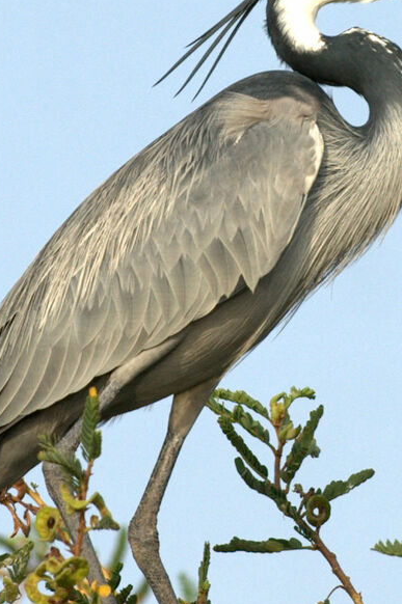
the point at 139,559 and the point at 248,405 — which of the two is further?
the point at 139,559

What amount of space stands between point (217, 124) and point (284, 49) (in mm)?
1199

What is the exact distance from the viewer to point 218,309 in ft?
35.3

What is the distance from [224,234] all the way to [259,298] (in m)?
0.32

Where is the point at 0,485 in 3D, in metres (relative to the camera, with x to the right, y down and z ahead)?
(-0.83, 0.76, 10.88)

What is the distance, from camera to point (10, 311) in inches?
455

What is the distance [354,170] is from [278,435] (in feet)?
13.4

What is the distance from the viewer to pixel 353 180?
11.2 meters

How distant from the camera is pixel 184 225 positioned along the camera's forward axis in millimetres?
10962

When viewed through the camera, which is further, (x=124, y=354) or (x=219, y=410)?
(x=124, y=354)

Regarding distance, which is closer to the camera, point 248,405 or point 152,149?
point 248,405

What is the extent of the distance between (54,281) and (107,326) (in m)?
0.61

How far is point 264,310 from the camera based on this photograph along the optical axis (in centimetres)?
1089

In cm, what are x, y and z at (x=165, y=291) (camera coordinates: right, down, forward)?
(-15, -4, 1077)

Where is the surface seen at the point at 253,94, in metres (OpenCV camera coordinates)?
(0.23, -0.90, 11.44)

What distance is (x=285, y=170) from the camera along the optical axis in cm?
1065

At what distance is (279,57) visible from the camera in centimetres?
1251

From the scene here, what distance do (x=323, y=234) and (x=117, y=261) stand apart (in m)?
0.90

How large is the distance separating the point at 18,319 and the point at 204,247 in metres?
1.10

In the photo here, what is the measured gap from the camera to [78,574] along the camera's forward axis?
17.2ft

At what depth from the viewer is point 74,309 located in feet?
36.4
